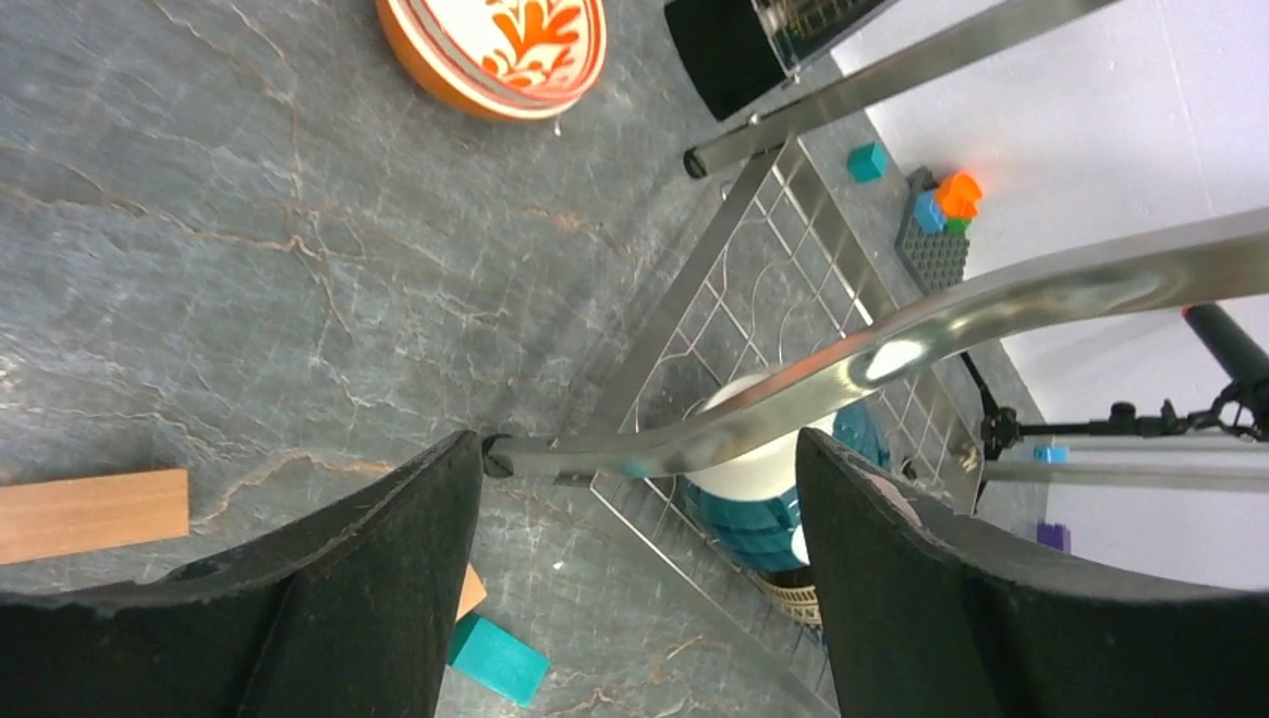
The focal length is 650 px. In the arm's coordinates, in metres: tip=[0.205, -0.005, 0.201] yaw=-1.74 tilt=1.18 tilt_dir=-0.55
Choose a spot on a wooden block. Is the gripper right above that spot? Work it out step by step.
Wooden block: pixel (81, 515)
Going straight down, the gripper lands at: (351, 450)
Error right in the picture ~ -0.093 m
Error up in the picture ~ -0.021 m
Picture right, in the arm's axes = (cos(yaw), sin(yaw)) = (cos(-1.74), sin(-1.74)) = (-0.168, -0.986)
Picture up, in the arm's axes = (-sin(yaw), cos(yaw)) = (0.986, -0.168)
Move = error right * picture right + error up * picture up = -0.093 * (-0.168, -0.986) + (-0.021) * (0.986, -0.168) = (-0.005, 0.095) m
Target = tip + move = (0.205, -0.005) + (-0.005, 0.095) = (0.200, 0.090) m
Distance to move = sqrt((-0.005)**2 + 0.095**2) = 0.095 m
Lined up (within 0.02 m)? 0.095 >= 0.02, so no
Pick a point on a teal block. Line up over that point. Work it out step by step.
Teal block: pixel (491, 657)
Going straight down, the gripper lands at: (351, 450)
Error right in the picture ~ 0.061 m
Error up in the picture ~ -0.097 m
Picture right, in the arm's axes = (cos(yaw), sin(yaw)) = (cos(-1.74), sin(-1.74)) = (-0.168, -0.986)
Picture up, in the arm's axes = (-sin(yaw), cos(yaw)) = (0.986, -0.168)
Move = error right * picture right + error up * picture up = 0.061 * (-0.168, -0.986) + (-0.097) * (0.986, -0.168) = (-0.106, -0.044) m
Target = tip + move = (0.205, -0.005) + (-0.106, -0.044) = (0.099, -0.049) m
Distance to move = sqrt((-0.106)**2 + (-0.044)**2) = 0.115 m
Lined up already (within 0.02 m)? 0.115 >= 0.02, so no
